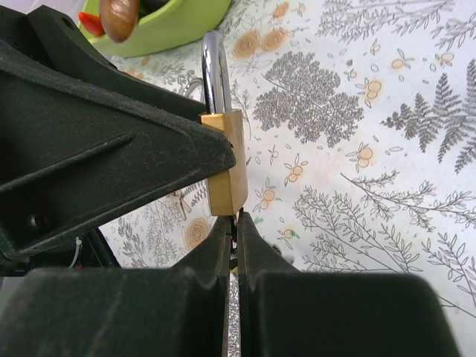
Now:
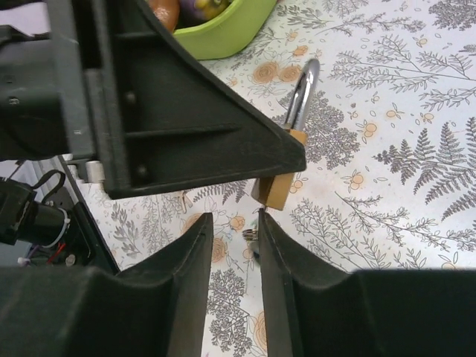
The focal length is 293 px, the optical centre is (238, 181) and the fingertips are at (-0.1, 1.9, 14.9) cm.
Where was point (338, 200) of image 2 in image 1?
[345, 183]
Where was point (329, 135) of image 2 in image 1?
[326, 105]
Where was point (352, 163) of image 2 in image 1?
[357, 134]
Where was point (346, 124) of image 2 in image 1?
[343, 88]
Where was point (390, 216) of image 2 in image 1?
[412, 194]
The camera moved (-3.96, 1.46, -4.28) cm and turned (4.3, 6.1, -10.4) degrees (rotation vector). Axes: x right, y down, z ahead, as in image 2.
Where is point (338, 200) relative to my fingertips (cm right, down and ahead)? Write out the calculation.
In image 1: (345, 183)
Lens distortion: small
Corrected for the turn = (345, 183) rotated by (-4.3, -6.1, 10.4) degrees = (307, 221)
Disparity in x = 307 - 338 = -31 px
Pixels from centre = 307 - 238 = 69 px
Depth = (focal length * move right - pixels from centre * move ahead) / disparity = (293 * (-3.96) - 69 * (-4.28)) / (-31) = (-1160.28 - (-295.32)) / (-31) = -864.96 / (-31) = 27.9 cm
Right of the camera = (x - centre x) * depth / focal length = (338 - 238) * 27.9 / 293 = 9.5 cm
Down from the camera = (y - centre y) * depth / focal length = (200 - 181) * 27.9 / 293 = 1.8 cm
Offset = (right, down, depth) - fingertips = (9.5, 1.8, 27.9) - (-0.1, 1.9, 14.9) = (9.6, -0.1, 13.0) cm
Is that point where the fingertips would close? no
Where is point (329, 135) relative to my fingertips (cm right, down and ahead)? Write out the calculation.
In image 1: (326, 105)
Lens distortion: small
Corrected for the turn = (326, 105) rotated by (-4.3, -6.1, 10.4) degrees = (302, 143)
Disparity in x = 302 - 329 = -27 px
Pixels from centre = 302 - 238 = 64 px
Depth = (focal length * move right - pixels from centre * move ahead) / disparity = (293 * (-3.96) - 64 * (-4.28)) / (-27) = (-1160.28 - (-273.92)) / (-27) = -886.36 / (-27) = 32.8 cm
Right of the camera = (x - centre x) * depth / focal length = (329 - 238) * 32.8 / 293 = 10.2 cm
Down from the camera = (y - centre y) * depth / focal length = (135 - 181) * 32.8 / 293 = -5.1 cm
Offset = (right, down, depth) - fingertips = (10.2, -5.1, 32.8) - (-0.1, 1.9, 14.9) = (10.3, -7.0, 17.9) cm
Is that point where the fingertips would close? no
